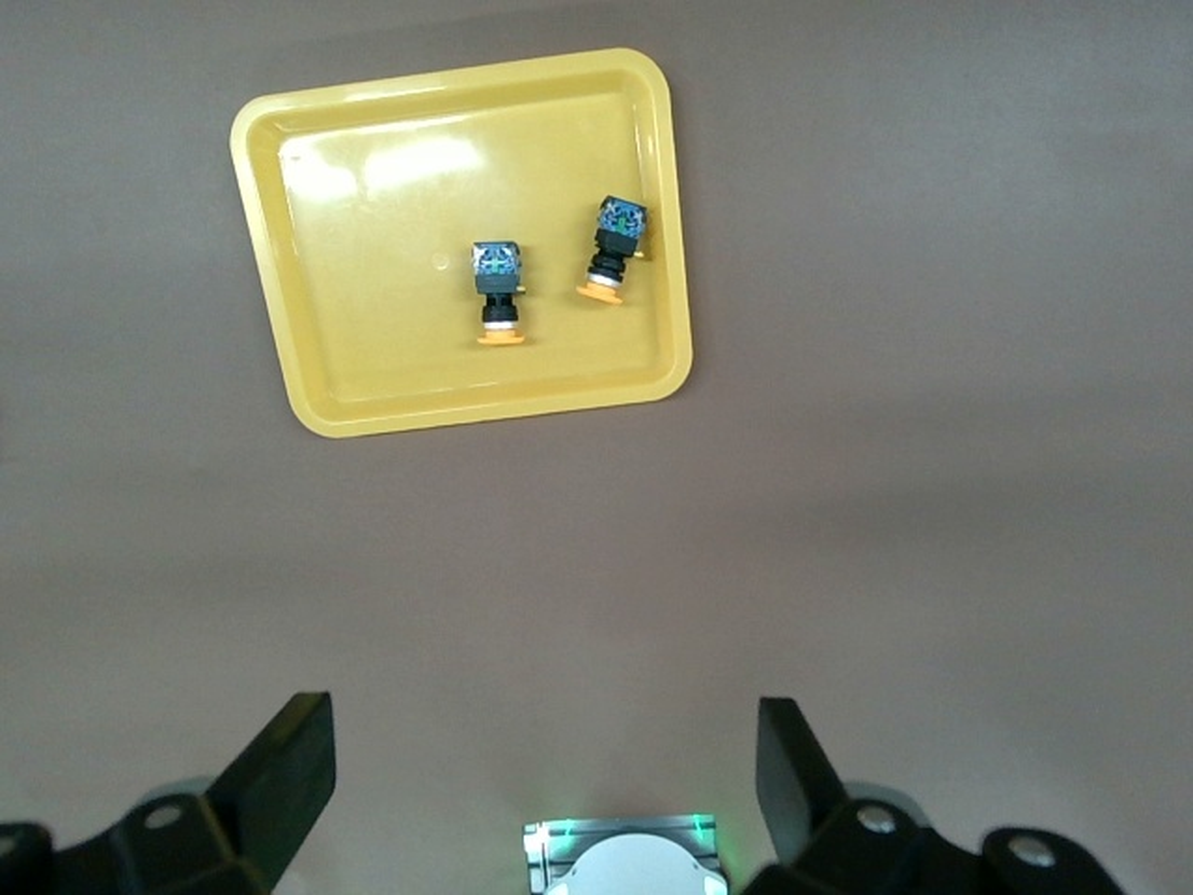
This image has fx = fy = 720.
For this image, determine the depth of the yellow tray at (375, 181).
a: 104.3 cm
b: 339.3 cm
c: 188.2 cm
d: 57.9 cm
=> d: 57.9 cm
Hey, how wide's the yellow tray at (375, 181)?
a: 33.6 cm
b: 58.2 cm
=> a: 33.6 cm
